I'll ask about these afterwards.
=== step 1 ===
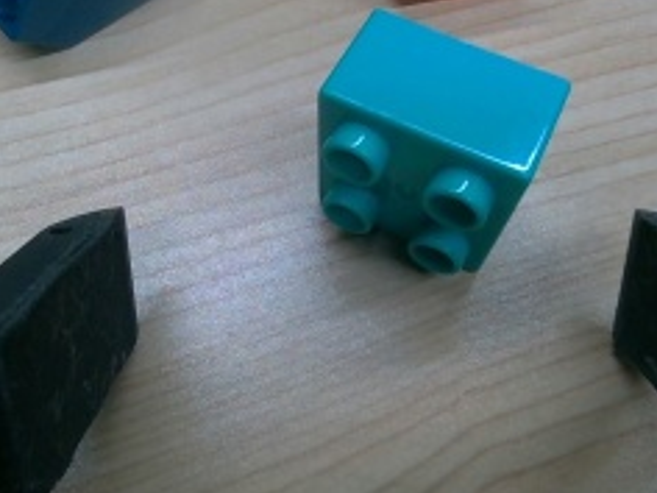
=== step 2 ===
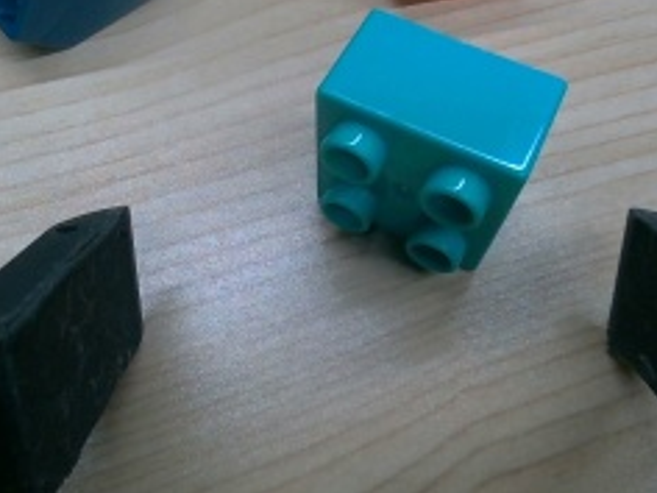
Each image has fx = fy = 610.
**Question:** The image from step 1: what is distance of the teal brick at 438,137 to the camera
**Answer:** 8.2 cm.

